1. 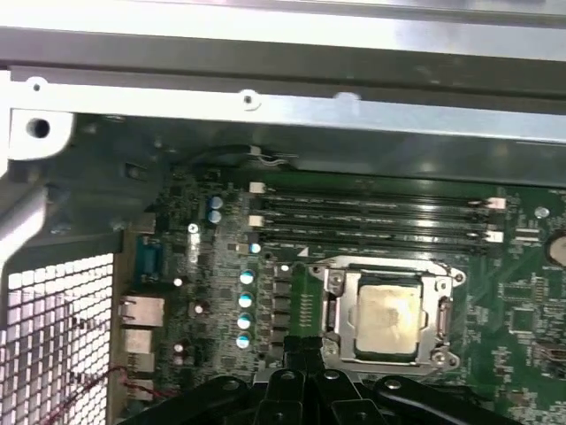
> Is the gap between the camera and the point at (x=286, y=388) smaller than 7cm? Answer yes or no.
no
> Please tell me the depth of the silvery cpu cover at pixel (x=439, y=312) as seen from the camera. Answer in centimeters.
approximately 22.4cm
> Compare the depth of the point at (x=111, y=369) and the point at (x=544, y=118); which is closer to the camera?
the point at (x=544, y=118)
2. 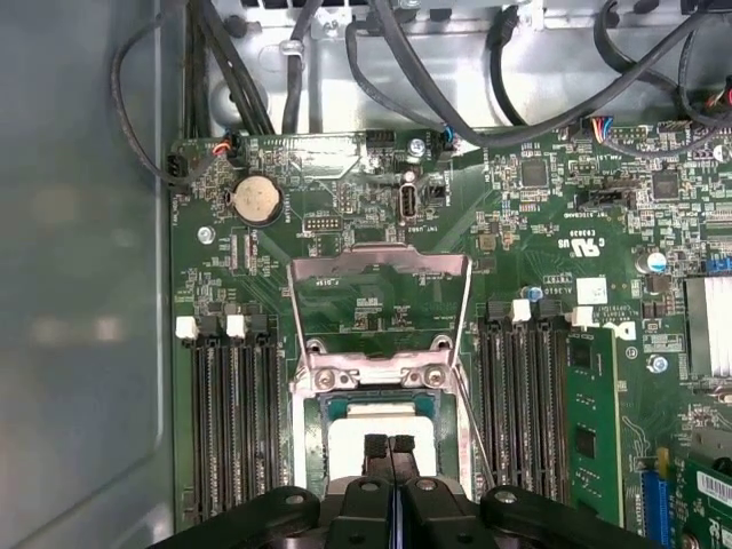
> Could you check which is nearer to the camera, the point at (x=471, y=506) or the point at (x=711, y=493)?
the point at (x=471, y=506)
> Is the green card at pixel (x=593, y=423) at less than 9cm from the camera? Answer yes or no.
no
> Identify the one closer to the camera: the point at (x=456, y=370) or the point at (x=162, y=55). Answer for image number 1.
the point at (x=162, y=55)
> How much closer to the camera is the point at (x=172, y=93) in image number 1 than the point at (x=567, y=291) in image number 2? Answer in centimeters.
11.6cm
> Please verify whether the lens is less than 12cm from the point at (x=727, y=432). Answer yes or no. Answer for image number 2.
no
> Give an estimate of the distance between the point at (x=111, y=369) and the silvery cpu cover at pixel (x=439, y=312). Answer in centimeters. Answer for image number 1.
approximately 20.1cm
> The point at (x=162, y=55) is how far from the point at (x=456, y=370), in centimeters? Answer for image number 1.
approximately 25.0cm
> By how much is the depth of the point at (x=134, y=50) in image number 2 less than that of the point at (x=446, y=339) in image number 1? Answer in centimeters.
4.9cm
